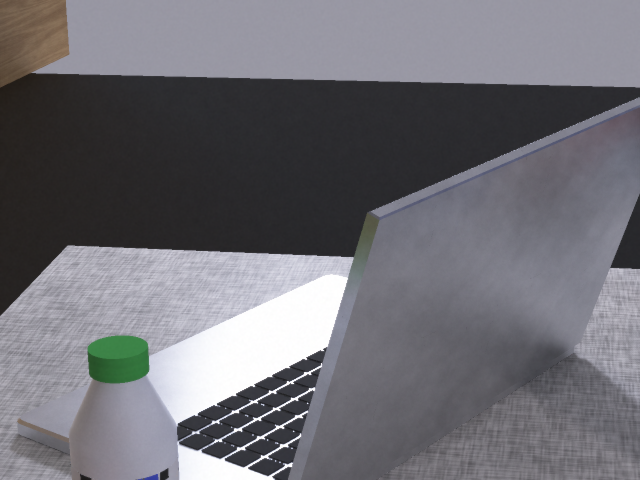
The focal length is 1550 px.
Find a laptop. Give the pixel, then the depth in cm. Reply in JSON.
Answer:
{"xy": [406, 320], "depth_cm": 86.1}

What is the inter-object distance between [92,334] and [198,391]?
16.1 centimetres

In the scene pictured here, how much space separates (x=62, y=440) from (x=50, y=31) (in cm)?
482.8

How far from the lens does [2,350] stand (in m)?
1.148

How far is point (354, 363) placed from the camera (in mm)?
836

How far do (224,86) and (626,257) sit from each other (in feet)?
6.758

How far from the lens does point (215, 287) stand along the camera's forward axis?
1266 mm

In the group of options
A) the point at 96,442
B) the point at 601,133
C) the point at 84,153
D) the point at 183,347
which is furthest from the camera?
the point at 84,153

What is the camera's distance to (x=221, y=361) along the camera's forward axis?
43.02 inches

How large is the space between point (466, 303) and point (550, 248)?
0.093 m

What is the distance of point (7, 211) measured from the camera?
4009 mm

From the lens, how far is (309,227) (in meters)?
3.851

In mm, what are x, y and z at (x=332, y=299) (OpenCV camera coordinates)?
(10, 46, 1204)

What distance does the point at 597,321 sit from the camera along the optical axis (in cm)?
118.5

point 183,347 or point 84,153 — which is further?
point 84,153

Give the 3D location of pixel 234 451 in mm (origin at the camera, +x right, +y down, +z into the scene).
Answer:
(-53, 131, 960)

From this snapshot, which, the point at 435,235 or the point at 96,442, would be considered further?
the point at 435,235

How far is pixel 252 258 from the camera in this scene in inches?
52.42
